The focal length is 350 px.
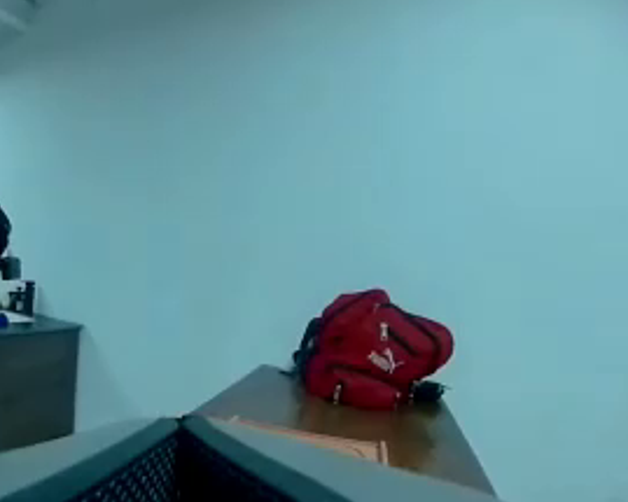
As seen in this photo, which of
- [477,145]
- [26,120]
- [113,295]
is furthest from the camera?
[26,120]

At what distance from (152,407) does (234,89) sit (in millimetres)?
1356

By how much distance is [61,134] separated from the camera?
149.2 centimetres

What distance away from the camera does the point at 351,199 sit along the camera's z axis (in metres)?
1.235

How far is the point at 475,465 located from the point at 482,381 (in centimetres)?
55.7

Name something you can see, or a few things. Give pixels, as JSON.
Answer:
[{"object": "box", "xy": [337, 447]}]

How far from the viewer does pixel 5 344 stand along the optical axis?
938 mm

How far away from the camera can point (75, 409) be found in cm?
130.7

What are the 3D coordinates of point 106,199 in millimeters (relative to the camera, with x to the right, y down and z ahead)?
(-926, -245, 1399)

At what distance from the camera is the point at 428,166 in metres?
1.206

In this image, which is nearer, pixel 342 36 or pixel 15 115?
pixel 342 36

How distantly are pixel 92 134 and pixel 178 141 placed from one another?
538 millimetres

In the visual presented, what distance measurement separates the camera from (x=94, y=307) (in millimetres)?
1352

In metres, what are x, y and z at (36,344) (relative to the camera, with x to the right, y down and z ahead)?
(-1.081, 0.392, 1.084)

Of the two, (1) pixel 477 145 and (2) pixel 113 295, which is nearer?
(1) pixel 477 145

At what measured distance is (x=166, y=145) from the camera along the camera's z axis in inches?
53.94

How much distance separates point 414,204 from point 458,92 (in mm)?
428

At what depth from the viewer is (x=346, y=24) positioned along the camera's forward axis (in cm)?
129.6
